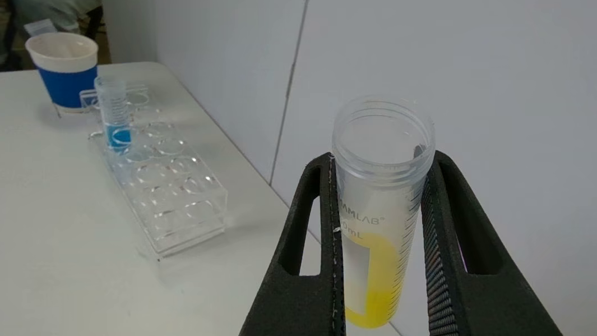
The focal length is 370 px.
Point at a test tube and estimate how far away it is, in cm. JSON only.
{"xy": [110, 86], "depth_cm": 43.1}
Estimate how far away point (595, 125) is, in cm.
22.5
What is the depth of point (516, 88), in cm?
25.3
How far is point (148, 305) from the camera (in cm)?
37.0
